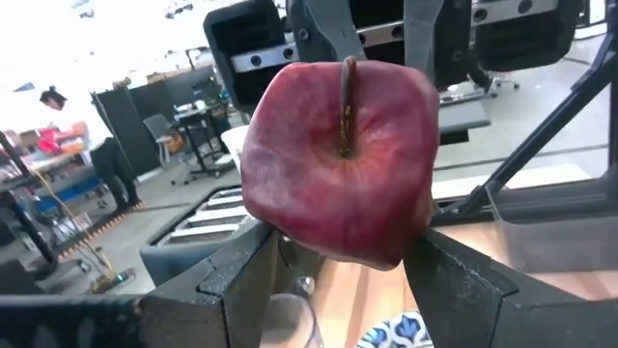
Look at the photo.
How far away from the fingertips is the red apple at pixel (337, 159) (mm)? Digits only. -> 32
